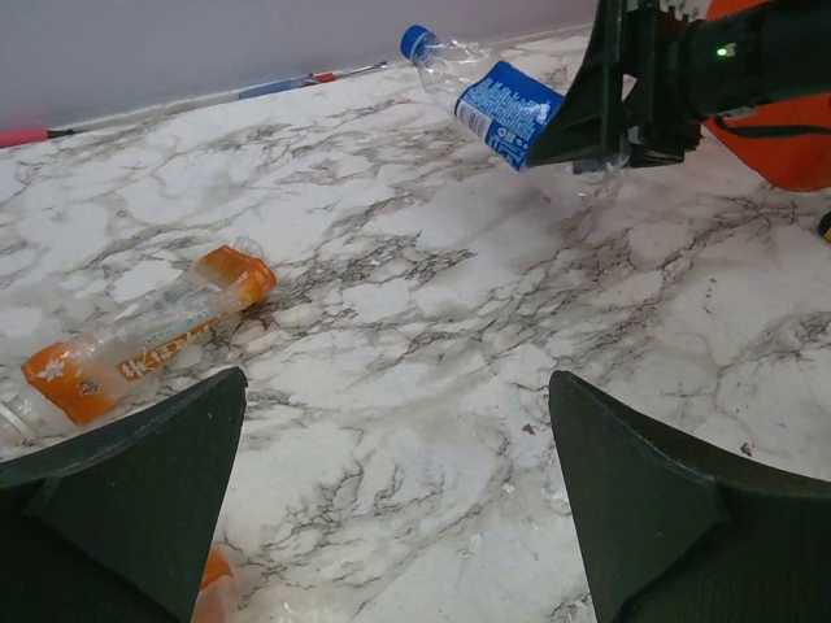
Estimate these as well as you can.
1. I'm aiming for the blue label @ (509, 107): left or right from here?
right
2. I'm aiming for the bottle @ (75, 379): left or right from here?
left
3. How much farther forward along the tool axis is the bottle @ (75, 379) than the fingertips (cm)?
~9.8 cm
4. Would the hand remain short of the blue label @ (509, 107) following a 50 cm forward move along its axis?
no
